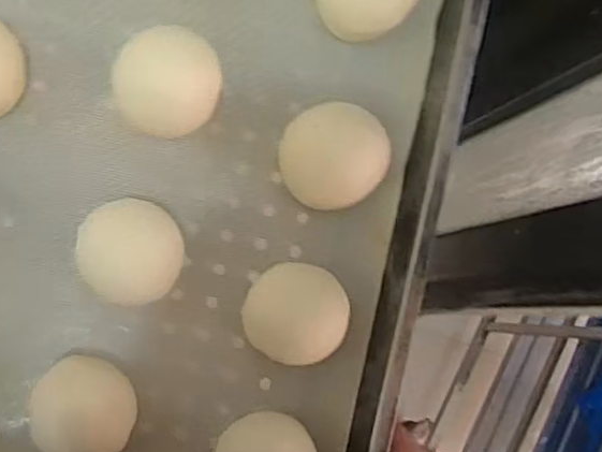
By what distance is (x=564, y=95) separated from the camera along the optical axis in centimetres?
96.8

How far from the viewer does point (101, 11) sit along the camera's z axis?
44.5 cm

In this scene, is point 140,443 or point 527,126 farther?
point 527,126

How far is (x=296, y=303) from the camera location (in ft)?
1.410

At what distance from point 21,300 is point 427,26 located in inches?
13.16

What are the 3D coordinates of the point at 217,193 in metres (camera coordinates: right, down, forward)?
(-0.059, -0.022, 0.446)

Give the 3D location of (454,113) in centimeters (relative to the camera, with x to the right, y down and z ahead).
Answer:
(9.4, -7.1, 44.7)

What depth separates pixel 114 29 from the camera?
446mm

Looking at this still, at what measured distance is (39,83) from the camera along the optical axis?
430mm

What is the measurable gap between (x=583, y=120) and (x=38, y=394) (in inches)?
28.56

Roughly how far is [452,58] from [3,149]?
30.3 centimetres

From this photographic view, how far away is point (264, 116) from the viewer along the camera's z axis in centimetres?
46.8

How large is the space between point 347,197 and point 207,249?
100mm

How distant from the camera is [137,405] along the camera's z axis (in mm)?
421

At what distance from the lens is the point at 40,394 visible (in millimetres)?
383

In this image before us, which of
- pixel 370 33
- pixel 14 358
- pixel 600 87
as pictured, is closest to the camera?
pixel 14 358

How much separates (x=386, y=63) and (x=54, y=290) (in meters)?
0.279

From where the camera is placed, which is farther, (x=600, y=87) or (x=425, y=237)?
(x=600, y=87)

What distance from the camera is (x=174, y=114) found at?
16.43 inches

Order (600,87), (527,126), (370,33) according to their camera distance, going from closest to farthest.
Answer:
(370,33) → (600,87) → (527,126)

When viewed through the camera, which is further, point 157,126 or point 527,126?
point 527,126

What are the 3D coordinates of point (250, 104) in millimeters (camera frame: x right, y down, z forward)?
(-37, -85, 466)

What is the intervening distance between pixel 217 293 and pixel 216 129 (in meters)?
0.114
